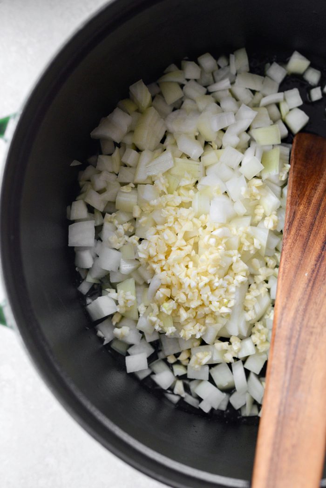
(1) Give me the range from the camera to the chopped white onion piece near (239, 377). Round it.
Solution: About 30 centimeters
